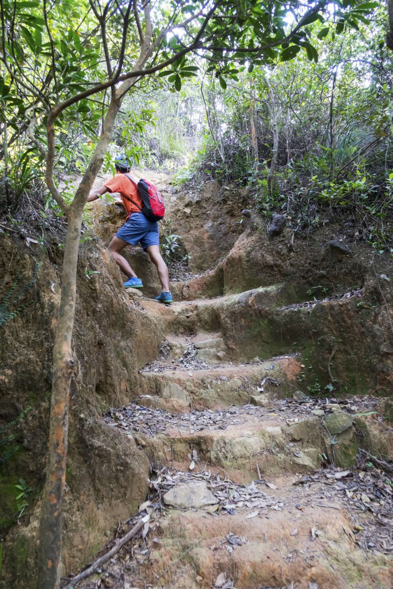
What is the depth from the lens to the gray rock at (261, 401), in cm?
395.7
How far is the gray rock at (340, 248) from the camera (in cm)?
459.4
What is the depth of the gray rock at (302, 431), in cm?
331.4
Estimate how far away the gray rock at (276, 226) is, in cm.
530.9
